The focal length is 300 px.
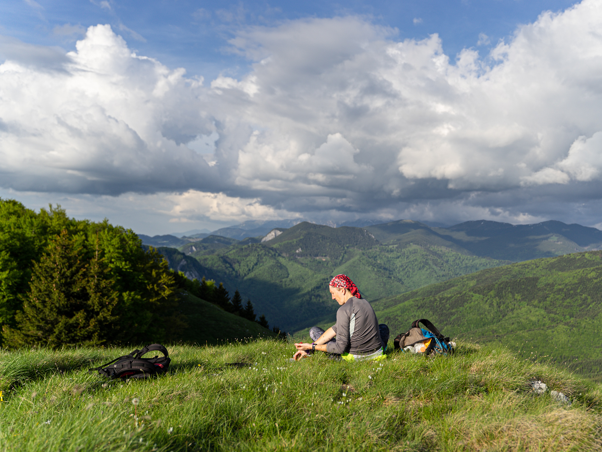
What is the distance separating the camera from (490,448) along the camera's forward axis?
3310mm

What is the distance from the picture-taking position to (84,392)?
4.74m

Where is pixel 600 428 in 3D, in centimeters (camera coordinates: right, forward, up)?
(391, 374, -265)

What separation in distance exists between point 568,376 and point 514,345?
2712 millimetres

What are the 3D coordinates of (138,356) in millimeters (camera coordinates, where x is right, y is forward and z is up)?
(-3264, 6173, -2643)

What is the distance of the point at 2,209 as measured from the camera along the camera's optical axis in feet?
101

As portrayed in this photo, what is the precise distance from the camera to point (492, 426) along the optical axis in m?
3.55

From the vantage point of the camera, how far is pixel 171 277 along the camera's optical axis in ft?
127

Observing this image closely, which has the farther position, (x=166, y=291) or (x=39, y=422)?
(x=166, y=291)

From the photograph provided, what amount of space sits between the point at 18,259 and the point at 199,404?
33.5 meters

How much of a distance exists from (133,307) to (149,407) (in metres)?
33.2

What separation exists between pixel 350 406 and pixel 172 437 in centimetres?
232

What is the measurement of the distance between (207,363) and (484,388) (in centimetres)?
592

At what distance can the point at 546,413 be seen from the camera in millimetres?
3851

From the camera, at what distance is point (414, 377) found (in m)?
5.32

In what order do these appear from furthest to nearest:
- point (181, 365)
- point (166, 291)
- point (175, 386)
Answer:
point (166, 291) > point (181, 365) > point (175, 386)

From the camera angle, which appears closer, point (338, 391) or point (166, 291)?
point (338, 391)

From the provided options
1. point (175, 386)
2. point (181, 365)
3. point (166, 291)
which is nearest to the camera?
point (175, 386)

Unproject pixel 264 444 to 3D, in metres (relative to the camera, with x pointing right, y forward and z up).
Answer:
(-0.40, 3.29, -2.39)

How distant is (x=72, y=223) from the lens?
116ft

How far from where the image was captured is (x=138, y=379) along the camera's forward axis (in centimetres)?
551

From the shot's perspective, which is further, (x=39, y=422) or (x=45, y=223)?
(x=45, y=223)

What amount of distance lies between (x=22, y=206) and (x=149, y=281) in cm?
1566
